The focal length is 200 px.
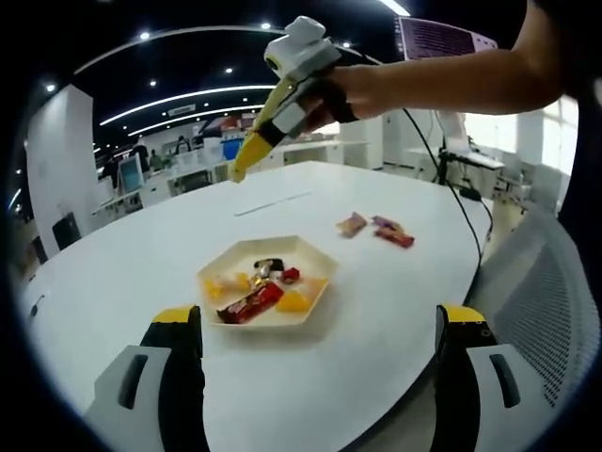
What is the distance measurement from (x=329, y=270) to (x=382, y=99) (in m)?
0.25

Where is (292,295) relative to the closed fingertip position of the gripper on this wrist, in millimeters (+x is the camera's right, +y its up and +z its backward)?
(-25, -40, -119)

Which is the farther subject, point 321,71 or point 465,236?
point 465,236

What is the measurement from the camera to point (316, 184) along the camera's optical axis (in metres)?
0.83

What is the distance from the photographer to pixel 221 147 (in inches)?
88.86

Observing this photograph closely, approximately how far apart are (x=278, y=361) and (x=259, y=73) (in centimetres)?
574.6

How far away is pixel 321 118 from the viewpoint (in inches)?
9.01

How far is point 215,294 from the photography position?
257 millimetres

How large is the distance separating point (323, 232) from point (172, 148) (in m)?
7.12

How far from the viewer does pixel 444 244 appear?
359 mm

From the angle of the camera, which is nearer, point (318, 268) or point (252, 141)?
point (252, 141)

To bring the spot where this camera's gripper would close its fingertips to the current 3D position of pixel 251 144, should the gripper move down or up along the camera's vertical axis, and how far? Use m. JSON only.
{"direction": "up", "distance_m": 0.138}

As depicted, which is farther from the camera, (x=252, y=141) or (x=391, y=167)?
(x=391, y=167)

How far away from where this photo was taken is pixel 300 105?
7.33 inches

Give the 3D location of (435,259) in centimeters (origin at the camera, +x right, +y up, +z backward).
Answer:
(22.8, -6.5, -32.0)

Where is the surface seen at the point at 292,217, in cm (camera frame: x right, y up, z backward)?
(-5.9, 2.1, -53.9)

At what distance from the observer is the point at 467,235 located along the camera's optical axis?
373 mm

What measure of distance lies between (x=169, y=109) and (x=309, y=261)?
6716 mm

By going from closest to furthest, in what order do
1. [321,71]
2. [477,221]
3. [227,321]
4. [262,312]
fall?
[321,71] < [227,321] < [262,312] < [477,221]

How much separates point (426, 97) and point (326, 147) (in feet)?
10.45

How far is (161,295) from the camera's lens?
26.6 centimetres

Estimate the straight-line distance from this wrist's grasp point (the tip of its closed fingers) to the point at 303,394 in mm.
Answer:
120

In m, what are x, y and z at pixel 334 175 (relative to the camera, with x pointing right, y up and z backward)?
(0.102, 0.242, -0.961)

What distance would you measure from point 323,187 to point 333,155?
9.133ft

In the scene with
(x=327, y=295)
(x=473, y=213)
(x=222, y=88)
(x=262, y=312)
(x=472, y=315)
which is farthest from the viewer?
(x=222, y=88)

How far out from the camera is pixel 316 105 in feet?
0.65

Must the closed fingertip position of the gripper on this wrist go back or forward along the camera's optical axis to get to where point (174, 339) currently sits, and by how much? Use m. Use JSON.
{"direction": "back", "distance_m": 0.065}
